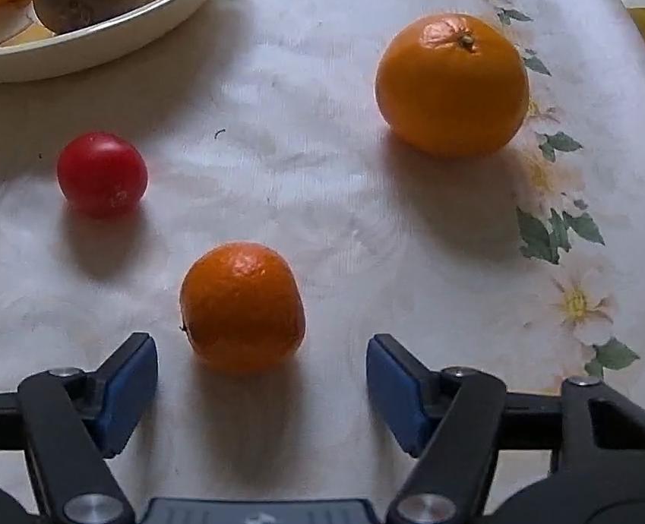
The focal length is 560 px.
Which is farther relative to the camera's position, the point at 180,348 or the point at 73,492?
the point at 180,348

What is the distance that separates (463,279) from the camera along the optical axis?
0.18m

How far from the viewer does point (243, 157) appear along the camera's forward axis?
20.2 centimetres

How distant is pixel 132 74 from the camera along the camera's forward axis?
0.22 m

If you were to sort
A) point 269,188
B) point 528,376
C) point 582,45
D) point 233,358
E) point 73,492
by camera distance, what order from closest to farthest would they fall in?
1. point 73,492
2. point 233,358
3. point 528,376
4. point 269,188
5. point 582,45

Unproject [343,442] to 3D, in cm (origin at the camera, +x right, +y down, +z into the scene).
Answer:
(0.6, 4.9, 15.0)

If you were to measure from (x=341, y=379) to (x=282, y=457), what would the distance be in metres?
0.03

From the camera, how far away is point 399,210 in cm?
19.4

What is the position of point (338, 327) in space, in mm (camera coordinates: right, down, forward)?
(5, 20, 169)

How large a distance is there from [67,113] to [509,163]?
0.18 meters

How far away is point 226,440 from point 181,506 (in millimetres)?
91

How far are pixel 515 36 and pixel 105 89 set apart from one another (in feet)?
0.65

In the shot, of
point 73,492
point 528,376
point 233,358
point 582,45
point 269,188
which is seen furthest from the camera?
point 582,45

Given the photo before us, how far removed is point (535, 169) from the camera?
8.26 inches

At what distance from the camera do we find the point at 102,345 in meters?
0.16

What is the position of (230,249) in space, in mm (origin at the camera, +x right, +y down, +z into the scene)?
(-24, -3, 146)

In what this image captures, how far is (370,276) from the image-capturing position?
0.18 metres

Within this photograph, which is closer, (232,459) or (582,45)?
(232,459)

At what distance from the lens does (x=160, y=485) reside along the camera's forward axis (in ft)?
0.46

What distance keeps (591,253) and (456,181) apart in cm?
5.7

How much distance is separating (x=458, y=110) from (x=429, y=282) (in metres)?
0.06

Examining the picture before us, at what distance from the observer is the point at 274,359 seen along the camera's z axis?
0.474 ft

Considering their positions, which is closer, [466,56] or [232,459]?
[232,459]
